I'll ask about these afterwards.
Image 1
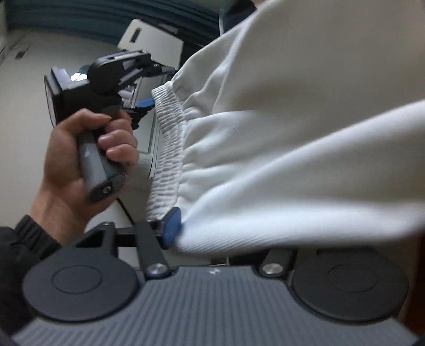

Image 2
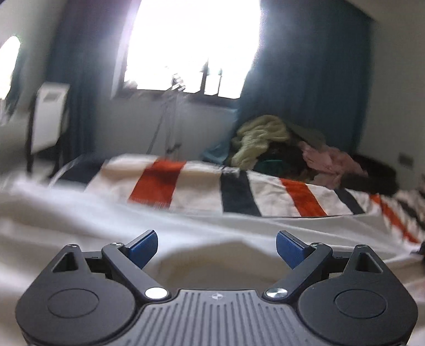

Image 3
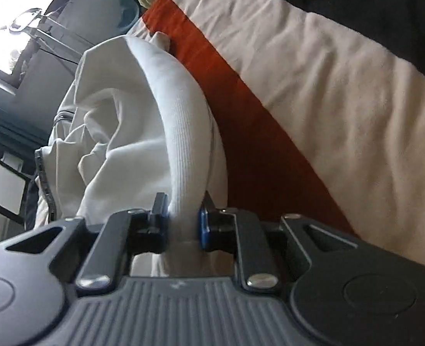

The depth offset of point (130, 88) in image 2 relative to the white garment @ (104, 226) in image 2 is 139 centimetres.
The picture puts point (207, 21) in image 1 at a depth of 129 centimetres.
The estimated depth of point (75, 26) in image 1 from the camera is 112 centimetres.
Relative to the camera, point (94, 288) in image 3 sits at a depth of 6 centimetres.
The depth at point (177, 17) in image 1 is 123 centimetres.
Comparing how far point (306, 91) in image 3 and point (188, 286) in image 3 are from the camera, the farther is point (306, 91) in image 3.
